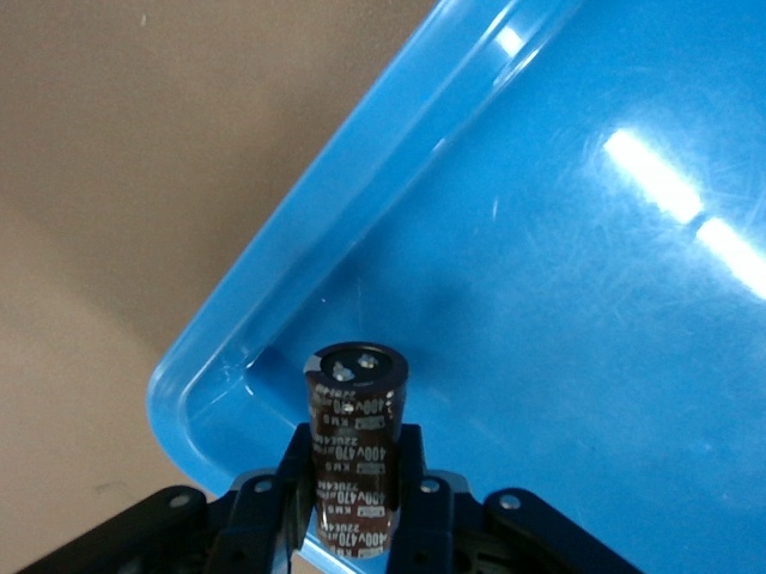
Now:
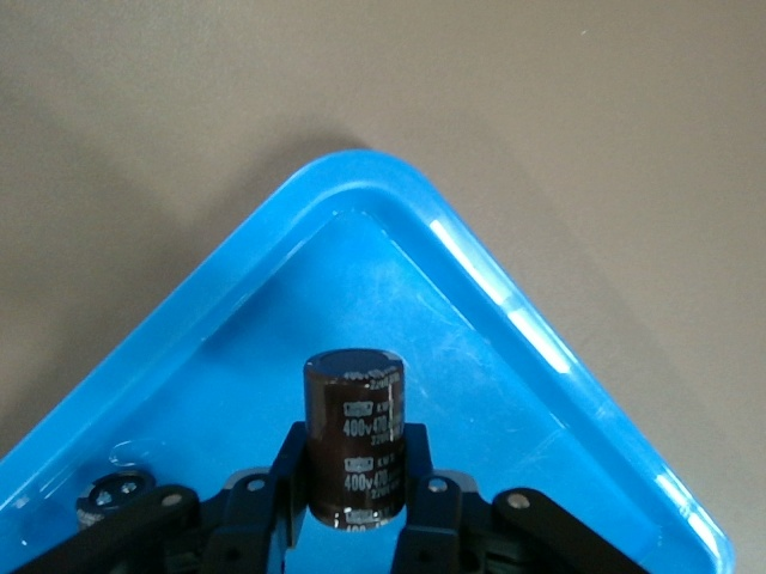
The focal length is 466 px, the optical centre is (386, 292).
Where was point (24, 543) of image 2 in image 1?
[250, 393]
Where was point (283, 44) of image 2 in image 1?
out of view
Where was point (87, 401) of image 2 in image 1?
[313, 197]
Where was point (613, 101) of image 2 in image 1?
out of view
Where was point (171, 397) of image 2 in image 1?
[410, 218]
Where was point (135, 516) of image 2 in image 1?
on the gripper
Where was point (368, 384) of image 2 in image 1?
moved
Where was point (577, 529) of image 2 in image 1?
on the gripper
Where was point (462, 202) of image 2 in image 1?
out of view
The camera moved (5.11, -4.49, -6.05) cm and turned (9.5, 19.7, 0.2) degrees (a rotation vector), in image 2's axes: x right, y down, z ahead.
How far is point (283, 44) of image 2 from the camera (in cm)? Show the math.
Same point in image 1: out of view, so can't triangulate
Depth by eye ~ 17.9 cm
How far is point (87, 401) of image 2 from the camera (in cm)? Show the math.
Same point in image 1: (313, 197)
Lens distortion: small
Corrected for the turn = (313, 197) rotated by (-9.5, -19.7, -0.2) degrees = (135, 270)
Shift in y = 270 - 401 = -131 px
Pixels from centre = 270 - 292 = -22 px
Depth = (focal length * move down - pixels from centre * move ahead) / shift = (466 * (-4.49) - (-22) * (-6.05)) / (-131) = (-2092.34 - 133.1) / (-131) = -2225.44 / (-131) = 17.0 cm
